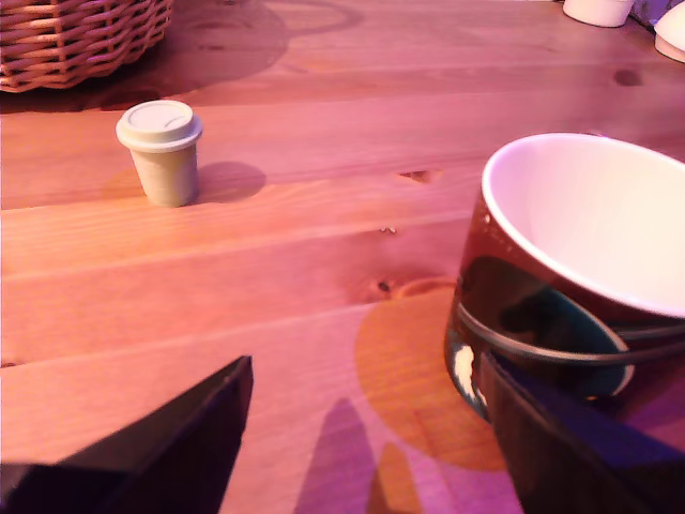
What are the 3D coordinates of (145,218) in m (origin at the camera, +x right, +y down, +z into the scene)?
(-0.094, -0.018, 0.233)

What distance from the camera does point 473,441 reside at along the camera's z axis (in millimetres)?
166

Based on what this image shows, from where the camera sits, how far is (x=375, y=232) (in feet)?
0.792

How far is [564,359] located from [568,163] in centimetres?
7.7

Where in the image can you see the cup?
(583, 268)

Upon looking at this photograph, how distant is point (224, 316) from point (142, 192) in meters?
0.094

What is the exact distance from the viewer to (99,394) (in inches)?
6.53

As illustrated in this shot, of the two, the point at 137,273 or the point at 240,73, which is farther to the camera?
the point at 240,73

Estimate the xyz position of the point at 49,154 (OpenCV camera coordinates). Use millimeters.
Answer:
(-157, -55, 263)

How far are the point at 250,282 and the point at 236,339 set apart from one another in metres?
0.031

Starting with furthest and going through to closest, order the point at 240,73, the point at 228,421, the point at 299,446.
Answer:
1. the point at 240,73
2. the point at 299,446
3. the point at 228,421

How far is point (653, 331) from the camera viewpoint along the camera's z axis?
0.109 m

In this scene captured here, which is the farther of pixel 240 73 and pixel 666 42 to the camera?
pixel 666 42

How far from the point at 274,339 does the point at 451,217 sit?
0.394ft

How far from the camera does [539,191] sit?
0.173 meters

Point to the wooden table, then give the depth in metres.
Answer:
(278, 268), 0.217 metres

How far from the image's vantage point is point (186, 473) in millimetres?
95

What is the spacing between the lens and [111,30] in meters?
0.290

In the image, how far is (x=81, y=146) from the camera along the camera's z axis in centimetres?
27.2
